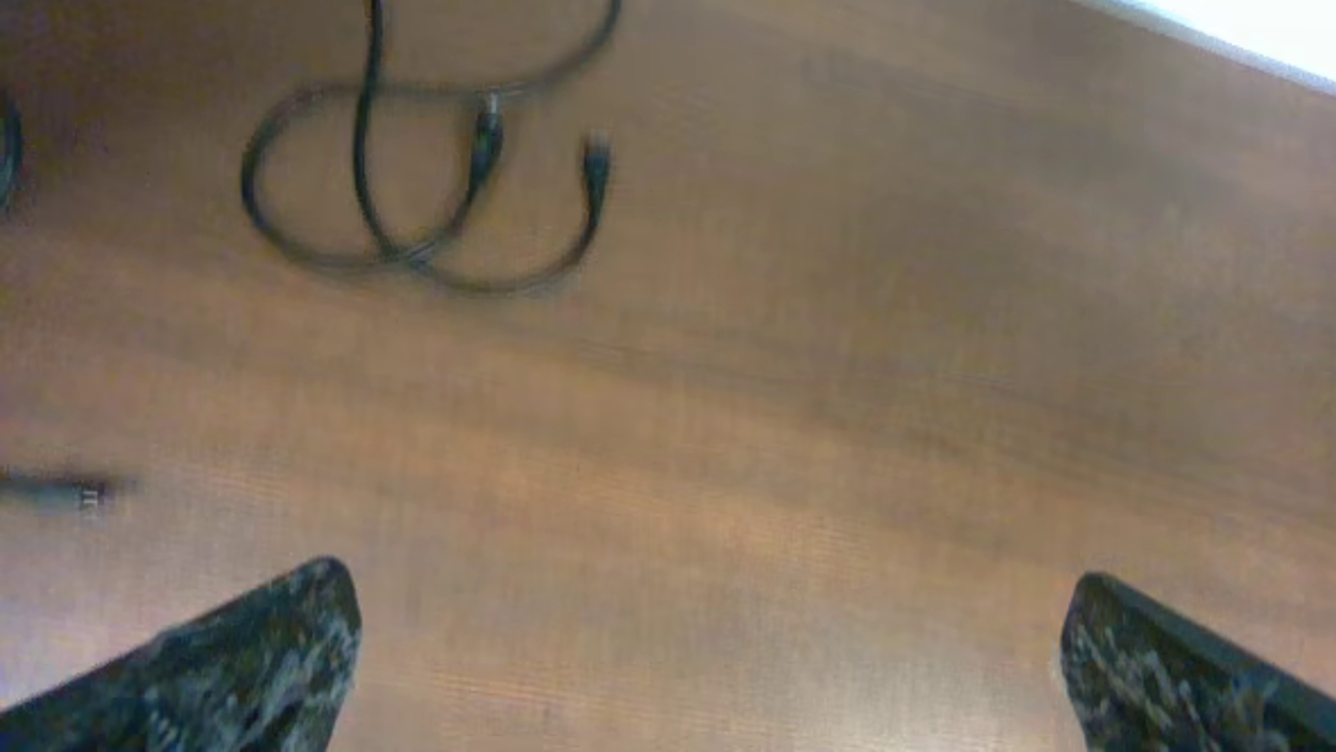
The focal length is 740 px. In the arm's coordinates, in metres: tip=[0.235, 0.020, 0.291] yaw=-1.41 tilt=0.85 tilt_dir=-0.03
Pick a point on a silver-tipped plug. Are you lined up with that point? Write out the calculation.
Silver-tipped plug: at (69, 492)
Spot straight below the gripper: (592, 624)
Gap right in the image ~ -0.240 m
Gap up in the image ~ 0.052 m
Image right, in the arm's axes = (cos(yaw), sin(yaw)) = (cos(-1.41), sin(-1.41)) = (0.160, -0.987)
Image up, in the arm's axes = (-sin(yaw), cos(yaw)) = (0.987, 0.160)
Move = gap right * image right + gap up * image up = -0.240 * (0.160, -0.987) + 0.052 * (0.987, 0.160) = (0.013, 0.245) m
Target = tip + move = (0.235, 0.020) + (0.013, 0.245) = (0.248, 0.265) m
Length of the move = sqrt(0.013**2 + 0.245**2) = 0.245 m
Lined up (within 0.02 m)? 0.245 >= 0.02, so no
